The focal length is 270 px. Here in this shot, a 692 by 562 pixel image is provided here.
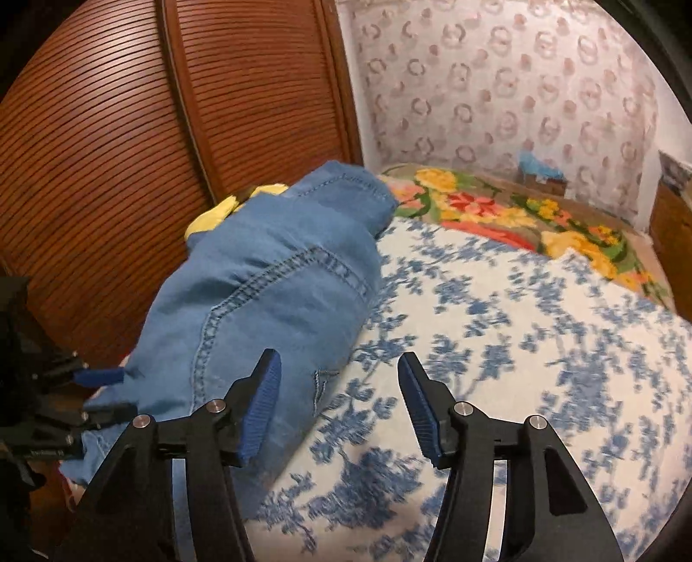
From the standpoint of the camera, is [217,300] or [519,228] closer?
[217,300]

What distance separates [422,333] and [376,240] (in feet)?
0.51

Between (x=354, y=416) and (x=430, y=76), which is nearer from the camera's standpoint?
(x=354, y=416)

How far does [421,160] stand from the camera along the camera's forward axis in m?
1.89

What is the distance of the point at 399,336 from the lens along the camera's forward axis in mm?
222

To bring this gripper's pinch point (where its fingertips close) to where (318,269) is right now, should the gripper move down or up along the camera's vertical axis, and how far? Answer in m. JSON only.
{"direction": "up", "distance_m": 0.049}

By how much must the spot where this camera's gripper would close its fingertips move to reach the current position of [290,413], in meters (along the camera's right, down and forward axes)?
(-0.030, 0.040, 0.019)

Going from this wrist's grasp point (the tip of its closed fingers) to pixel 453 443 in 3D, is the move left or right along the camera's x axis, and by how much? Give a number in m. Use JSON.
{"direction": "right", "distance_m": 0.032}

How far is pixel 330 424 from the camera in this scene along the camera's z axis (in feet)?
0.57

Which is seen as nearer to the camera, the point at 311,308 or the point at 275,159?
the point at 311,308

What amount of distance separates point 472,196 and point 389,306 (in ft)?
3.31

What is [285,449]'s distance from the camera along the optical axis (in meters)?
0.14

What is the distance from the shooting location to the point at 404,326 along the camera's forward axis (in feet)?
0.75

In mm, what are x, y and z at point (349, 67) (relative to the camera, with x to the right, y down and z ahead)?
(93, -1761, 1601)

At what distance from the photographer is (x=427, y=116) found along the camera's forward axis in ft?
5.28

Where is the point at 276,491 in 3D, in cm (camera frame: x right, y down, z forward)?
(-4.2, 13.9, 13.9)

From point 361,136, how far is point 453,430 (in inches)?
94.18

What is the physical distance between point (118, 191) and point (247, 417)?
78.6 cm

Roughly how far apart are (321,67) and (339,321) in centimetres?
119.7

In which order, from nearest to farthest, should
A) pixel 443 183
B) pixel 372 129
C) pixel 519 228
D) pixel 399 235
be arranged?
pixel 399 235 → pixel 519 228 → pixel 443 183 → pixel 372 129

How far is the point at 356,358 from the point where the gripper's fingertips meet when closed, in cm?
8.9

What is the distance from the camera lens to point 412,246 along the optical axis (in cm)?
31.6

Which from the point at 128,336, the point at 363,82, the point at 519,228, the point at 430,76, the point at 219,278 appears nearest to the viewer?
the point at 219,278

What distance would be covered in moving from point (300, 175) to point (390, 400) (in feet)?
3.28

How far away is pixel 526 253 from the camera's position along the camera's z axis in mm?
263

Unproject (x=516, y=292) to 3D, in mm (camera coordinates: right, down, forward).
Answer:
(181, 5, 228)

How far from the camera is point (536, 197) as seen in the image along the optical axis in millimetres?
923
